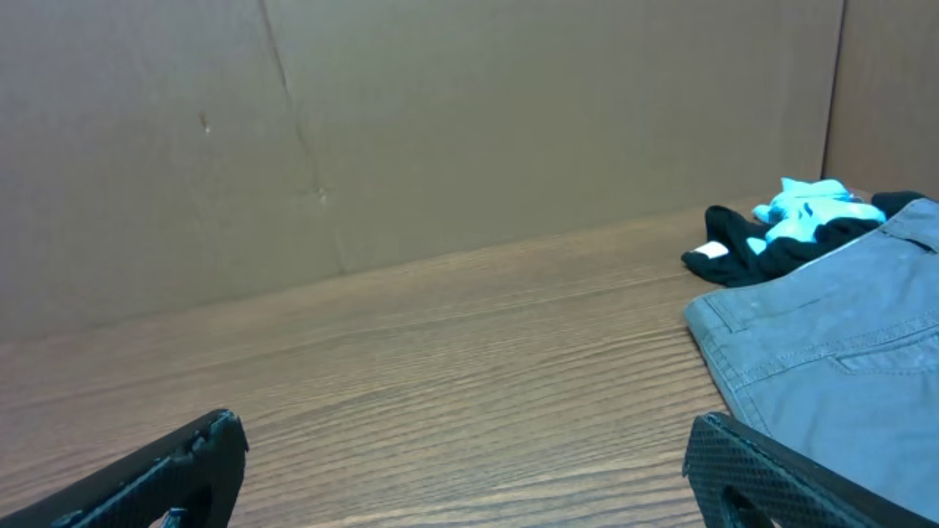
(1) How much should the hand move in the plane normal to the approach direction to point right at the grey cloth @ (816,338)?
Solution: right: 24.0 cm and down: 11.1 cm
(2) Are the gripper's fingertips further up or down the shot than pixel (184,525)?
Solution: up
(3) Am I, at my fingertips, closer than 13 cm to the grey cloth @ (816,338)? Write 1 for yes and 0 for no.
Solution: 0
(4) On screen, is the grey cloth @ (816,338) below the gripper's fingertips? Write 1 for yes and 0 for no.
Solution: 0
